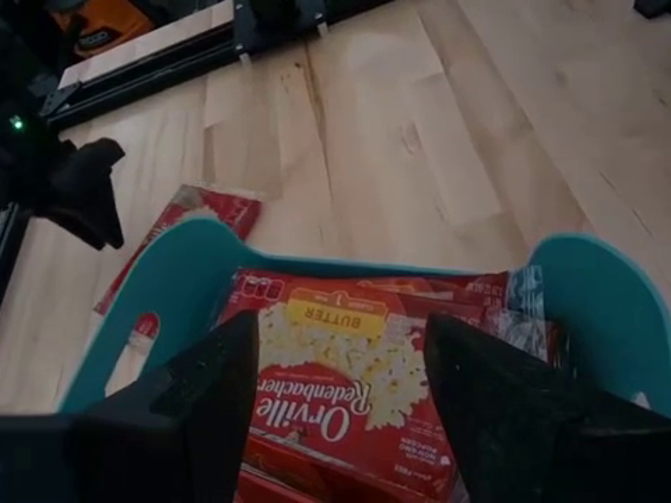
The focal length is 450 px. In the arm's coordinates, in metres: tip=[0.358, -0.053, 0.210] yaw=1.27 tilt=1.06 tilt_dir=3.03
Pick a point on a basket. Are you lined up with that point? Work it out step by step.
Basket: pixel (604, 302)
Going straight down, the gripper lands at: (419, 460)
Gap right in the picture ≈ 0.093 m
Gap up in the picture ≈ 0.057 m
Picture right, in the arm's axes = (cos(yaw), sin(yaw)) = (cos(1.27), sin(1.27)) = (0.296, 0.955)
Picture up, in the arm's axes = (-sin(yaw), cos(yaw)) = (-0.955, 0.296)
Move = gap right · picture right + gap up · picture up = 0.093 · (0.296, 0.955) + 0.057 · (-0.955, 0.296) = (-0.027, 0.106) m
New position = tip + move = (0.358, -0.053) + (-0.027, 0.106) = (0.331, 0.053) m
Distance to move = √((-0.027)² + 0.106²) = 0.109 m
Lined up (within 0.02 m)? 0.109 ≥ 0.02, so no
